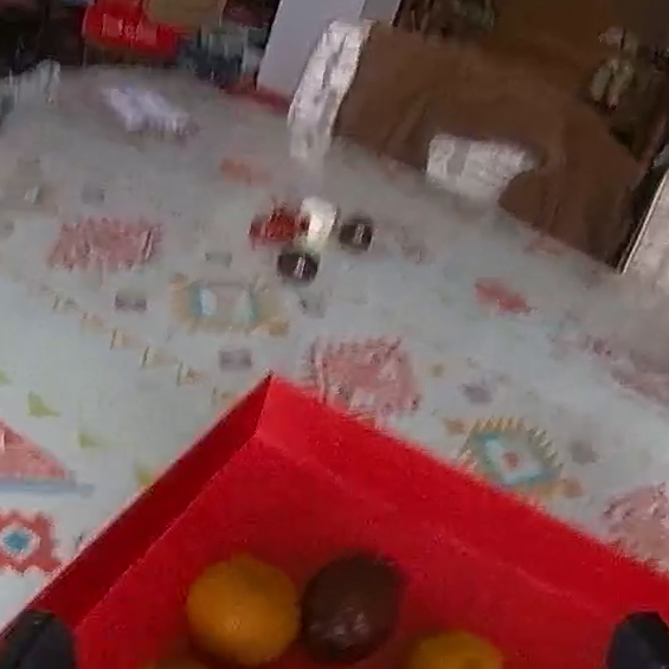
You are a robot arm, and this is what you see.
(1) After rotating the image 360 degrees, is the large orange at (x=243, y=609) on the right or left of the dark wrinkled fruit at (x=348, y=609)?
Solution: left
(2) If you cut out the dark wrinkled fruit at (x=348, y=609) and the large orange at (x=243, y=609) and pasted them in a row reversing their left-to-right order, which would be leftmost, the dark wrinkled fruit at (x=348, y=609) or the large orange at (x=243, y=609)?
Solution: the dark wrinkled fruit
